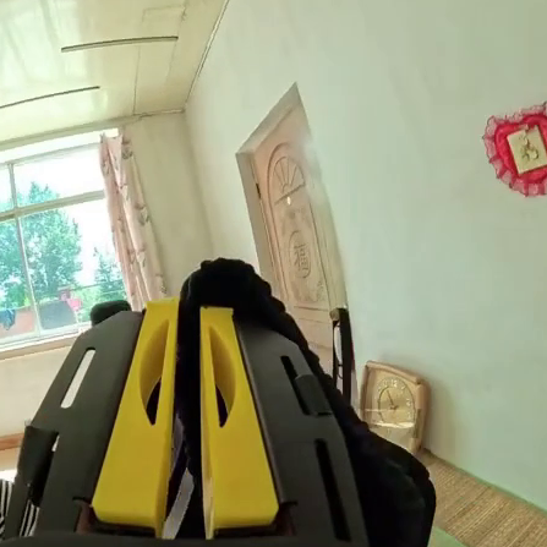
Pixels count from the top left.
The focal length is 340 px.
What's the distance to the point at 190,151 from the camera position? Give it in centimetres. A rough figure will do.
344 cm.
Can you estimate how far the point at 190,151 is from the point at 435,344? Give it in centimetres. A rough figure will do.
306 cm.
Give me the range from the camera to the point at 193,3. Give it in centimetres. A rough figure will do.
185 cm.
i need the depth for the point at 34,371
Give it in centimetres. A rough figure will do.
289 cm.
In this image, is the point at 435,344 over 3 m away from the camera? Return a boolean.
False
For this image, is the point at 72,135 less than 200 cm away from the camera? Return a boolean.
False
